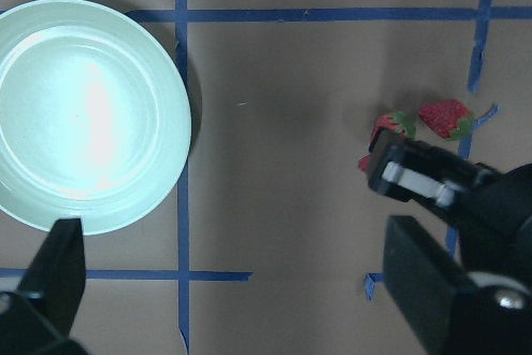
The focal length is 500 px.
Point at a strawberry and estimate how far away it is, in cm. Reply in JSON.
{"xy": [447, 117], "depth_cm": 38.8}
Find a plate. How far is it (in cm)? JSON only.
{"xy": [70, 112], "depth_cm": 42.1}
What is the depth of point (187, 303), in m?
0.47
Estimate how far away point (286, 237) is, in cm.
45.0
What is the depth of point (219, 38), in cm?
40.7
